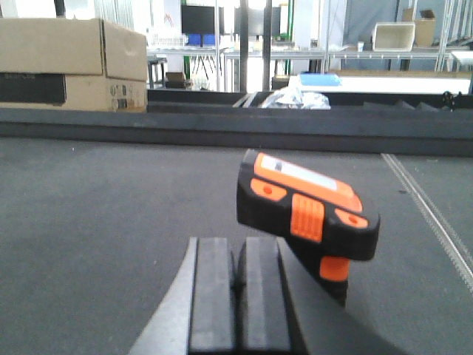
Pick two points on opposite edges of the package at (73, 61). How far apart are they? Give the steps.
Physical size: about 21.9 cm
Edge pixels: (73, 20), (73, 109)
Size in the image = 109 - 20 = 89 px
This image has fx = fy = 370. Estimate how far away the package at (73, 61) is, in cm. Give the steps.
Depth = focal length * physical size / size in the image = 370 * 21.9 / 89 = 91.0 cm
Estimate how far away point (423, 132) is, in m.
0.808
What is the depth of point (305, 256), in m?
0.265
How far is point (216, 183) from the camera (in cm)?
69.4
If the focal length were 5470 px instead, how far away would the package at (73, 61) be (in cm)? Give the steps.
Depth = focal length * physical size / size in the image = 5470 * 21.9 / 89 = 1346.0 cm
